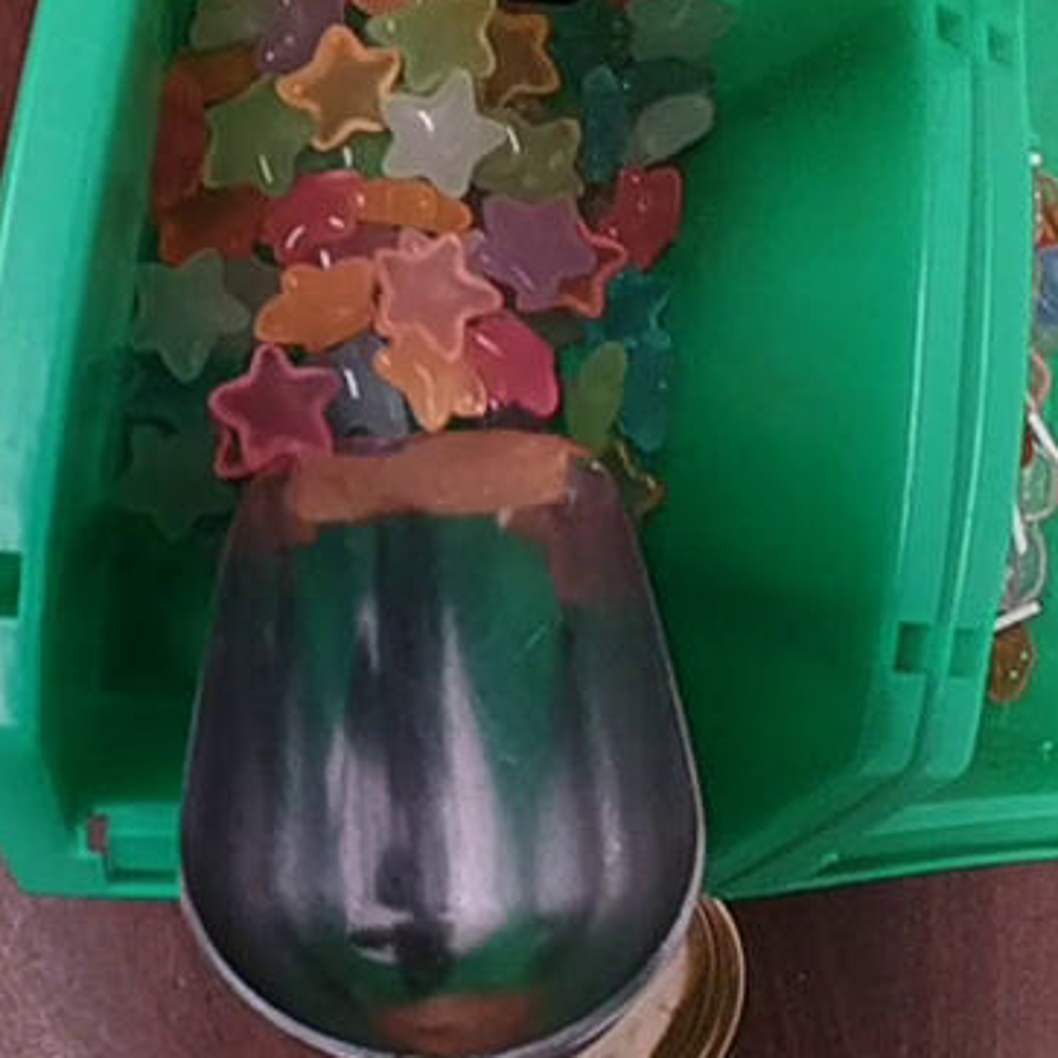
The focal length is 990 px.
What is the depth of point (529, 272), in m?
0.157
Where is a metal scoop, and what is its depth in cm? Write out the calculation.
Pixel: (444, 808)
Edge pixels: (194, 918), (698, 806)
Apparent span = √((698 - 194)² + (918 - 806)²) = 516 px
Actual span ≈ 5.5 cm
Distance = focal length × actual span / apparent span = 990 × 5.5 / 516 = 10.6 cm
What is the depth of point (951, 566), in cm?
11.9
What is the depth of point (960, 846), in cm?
18.1
